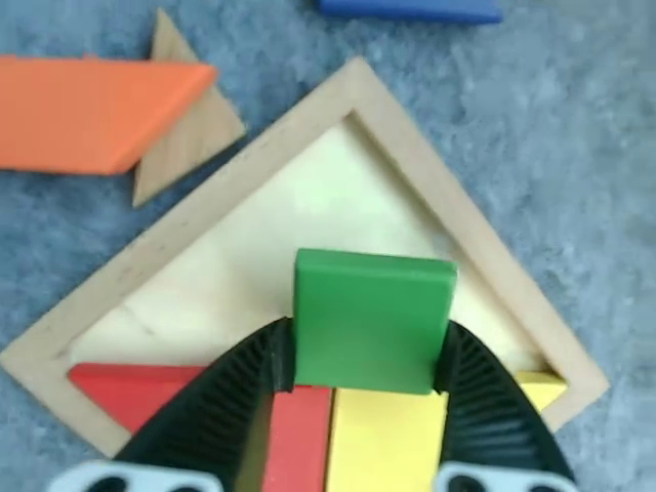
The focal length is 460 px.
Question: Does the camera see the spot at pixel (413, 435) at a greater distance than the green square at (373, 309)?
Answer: Yes

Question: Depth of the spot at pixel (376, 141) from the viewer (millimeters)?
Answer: Roughly 118 mm from the viewpoint.

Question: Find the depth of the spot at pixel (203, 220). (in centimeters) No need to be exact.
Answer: Maybe 11 cm.

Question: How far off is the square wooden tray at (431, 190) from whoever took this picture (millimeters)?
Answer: Depth: 120 mm.

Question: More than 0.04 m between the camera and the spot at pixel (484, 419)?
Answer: Yes

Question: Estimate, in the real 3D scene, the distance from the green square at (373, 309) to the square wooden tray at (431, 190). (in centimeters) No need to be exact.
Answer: Looks like 4 cm.

